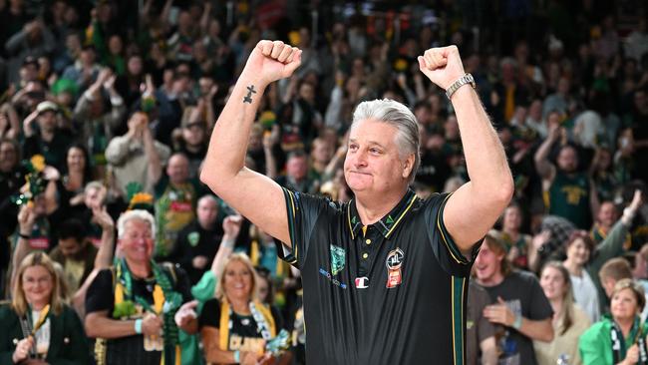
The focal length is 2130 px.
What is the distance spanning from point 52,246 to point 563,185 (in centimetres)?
786

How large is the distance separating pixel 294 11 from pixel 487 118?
25219 mm

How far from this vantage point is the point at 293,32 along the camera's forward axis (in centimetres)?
2930

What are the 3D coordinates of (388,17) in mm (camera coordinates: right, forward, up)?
(977, 32411, 2506)

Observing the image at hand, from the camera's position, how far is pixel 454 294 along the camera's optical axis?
21.1ft

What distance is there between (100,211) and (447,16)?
1824cm

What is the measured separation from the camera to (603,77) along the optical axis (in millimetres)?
30719

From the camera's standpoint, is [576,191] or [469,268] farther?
[576,191]

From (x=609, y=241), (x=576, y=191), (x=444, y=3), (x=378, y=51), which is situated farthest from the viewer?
(x=444, y=3)

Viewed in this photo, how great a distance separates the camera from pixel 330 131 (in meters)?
22.7

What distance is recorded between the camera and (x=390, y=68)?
27.9 metres

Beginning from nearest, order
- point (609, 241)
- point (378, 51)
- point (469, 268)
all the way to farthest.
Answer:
point (469, 268) → point (609, 241) → point (378, 51)

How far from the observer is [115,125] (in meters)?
21.9

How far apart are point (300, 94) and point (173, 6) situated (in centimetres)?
393

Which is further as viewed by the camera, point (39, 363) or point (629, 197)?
point (629, 197)

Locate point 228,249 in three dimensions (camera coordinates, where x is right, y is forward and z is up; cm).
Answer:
(-69, 1546, -49)

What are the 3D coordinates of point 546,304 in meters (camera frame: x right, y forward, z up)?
(1.44, 13.76, -0.79)

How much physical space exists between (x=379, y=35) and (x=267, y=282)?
16.0 m

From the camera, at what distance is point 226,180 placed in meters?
6.65

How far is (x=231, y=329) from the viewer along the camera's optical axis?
13.7 metres

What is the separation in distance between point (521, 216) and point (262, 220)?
14.0m

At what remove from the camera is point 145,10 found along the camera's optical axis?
27375 mm

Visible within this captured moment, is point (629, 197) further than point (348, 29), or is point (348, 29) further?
point (348, 29)
